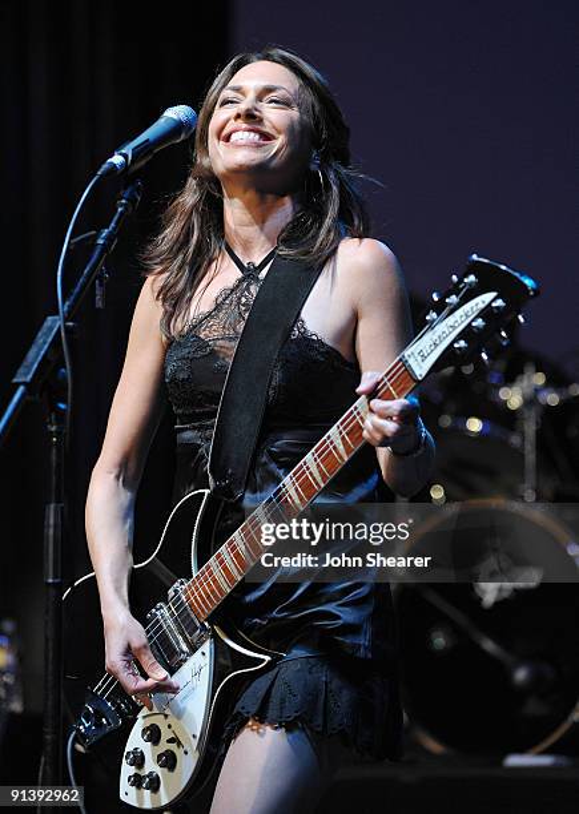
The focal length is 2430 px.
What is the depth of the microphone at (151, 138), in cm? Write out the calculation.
Edge pixels: (104, 175), (189, 106)
Actual size across the line of sight: about 20.8 cm
Size in pixels = sqrt((189 - 104)^2 + (175 - 106)^2) = 109 px
Distance = focal length * actual size / size in pixels = 2430 * 20.8 / 109 = 463.7 cm
